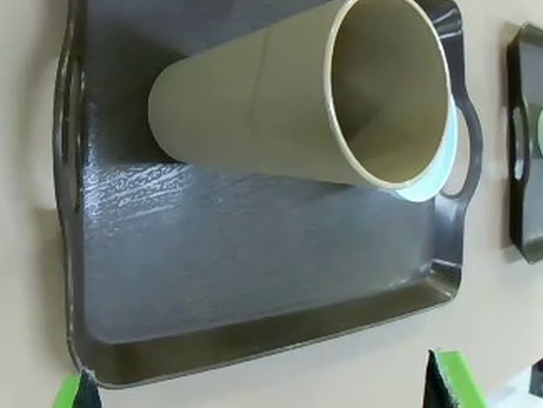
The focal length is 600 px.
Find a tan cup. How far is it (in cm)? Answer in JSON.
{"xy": [370, 94], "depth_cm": 30.5}
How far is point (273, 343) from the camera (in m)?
0.398
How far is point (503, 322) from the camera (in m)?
0.662
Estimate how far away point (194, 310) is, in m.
0.382
